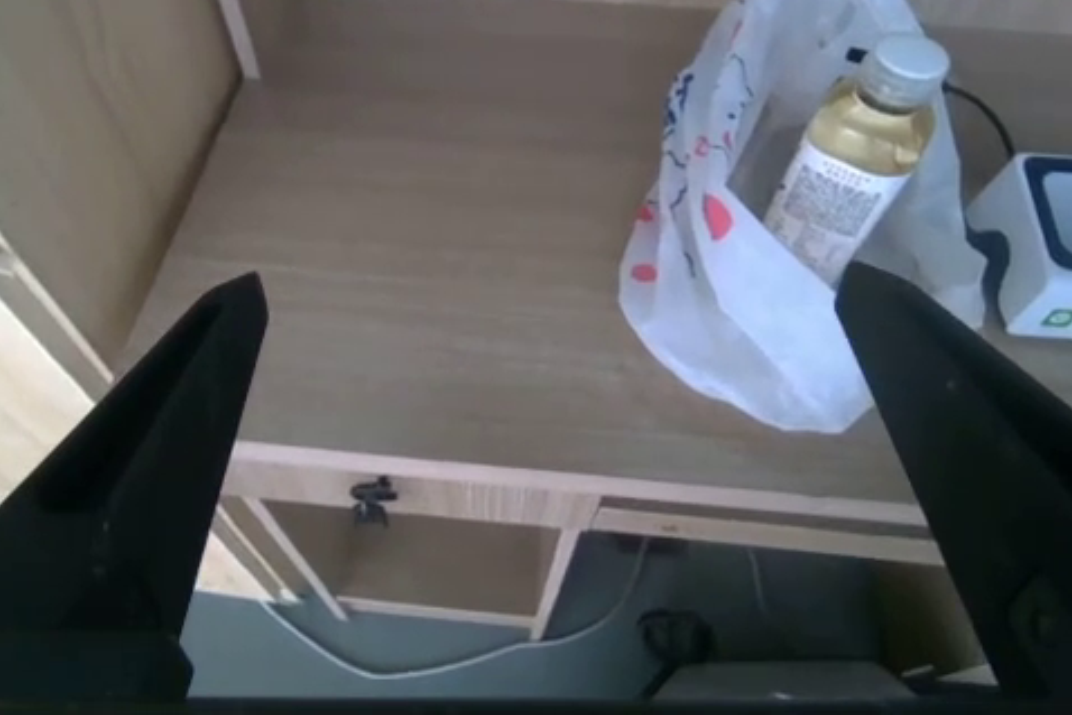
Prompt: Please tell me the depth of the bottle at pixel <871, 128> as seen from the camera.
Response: 38.4 cm

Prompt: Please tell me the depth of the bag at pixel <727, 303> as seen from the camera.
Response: 41.8 cm

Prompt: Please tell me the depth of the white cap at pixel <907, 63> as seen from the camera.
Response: 36.3 cm

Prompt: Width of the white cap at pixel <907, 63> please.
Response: 3.7 cm

